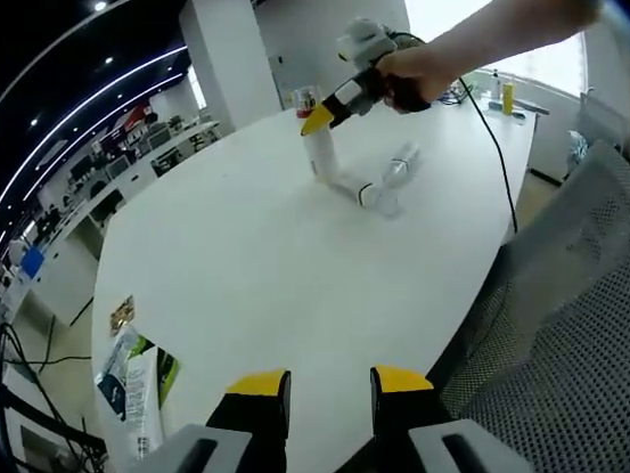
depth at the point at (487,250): 21.4 centimeters.
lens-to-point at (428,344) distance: 16.1 centimeters.
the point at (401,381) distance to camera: 8.3 centimeters.
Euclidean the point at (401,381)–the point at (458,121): 73.7 centimeters.
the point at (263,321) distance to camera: 21.7 centimeters.
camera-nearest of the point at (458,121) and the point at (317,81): The point at (458,121).
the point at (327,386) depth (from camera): 15.6 centimeters.
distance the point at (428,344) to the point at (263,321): 15.1 centimeters.
